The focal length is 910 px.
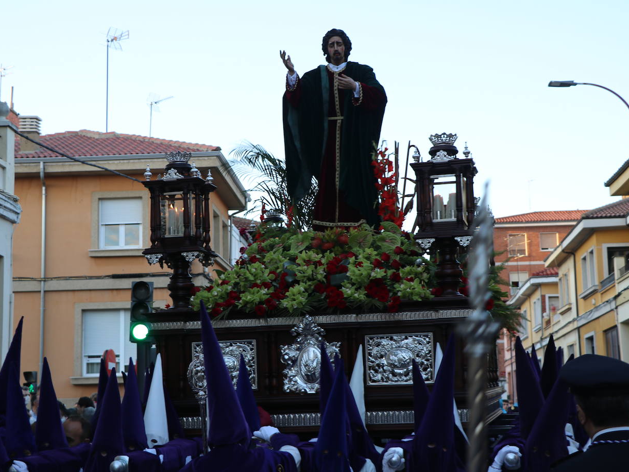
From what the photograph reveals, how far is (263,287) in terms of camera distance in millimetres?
7522

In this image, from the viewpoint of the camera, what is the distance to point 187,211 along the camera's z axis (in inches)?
319

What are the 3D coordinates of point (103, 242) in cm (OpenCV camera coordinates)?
(-617, 19, 2656)

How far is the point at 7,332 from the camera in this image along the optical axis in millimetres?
15072

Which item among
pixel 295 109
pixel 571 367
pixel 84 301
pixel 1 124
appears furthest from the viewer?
pixel 84 301

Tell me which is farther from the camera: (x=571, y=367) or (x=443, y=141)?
(x=443, y=141)

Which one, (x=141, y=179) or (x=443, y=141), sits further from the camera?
(x=141, y=179)

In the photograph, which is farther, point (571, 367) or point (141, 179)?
point (141, 179)

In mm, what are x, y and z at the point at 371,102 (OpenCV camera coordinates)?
(527, -1232, 8365)

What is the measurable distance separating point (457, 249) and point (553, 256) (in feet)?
118

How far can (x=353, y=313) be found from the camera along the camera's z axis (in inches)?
286

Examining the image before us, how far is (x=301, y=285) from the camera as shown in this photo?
7442mm

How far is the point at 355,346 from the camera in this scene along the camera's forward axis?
23.8ft

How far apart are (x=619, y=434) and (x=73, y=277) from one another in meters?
24.3

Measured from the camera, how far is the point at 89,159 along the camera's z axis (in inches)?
1033

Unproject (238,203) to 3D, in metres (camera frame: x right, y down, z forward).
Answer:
(-2.60, -1.11, 31.23)

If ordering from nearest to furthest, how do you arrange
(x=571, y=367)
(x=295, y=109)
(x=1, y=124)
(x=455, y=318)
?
(x=571, y=367), (x=455, y=318), (x=295, y=109), (x=1, y=124)

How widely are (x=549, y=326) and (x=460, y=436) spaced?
1674 inches

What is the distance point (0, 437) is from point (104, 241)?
2148 cm

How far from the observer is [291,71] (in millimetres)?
8493

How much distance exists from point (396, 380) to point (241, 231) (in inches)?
187

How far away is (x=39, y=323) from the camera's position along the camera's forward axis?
25.6 metres

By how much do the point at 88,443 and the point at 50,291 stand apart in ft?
67.2
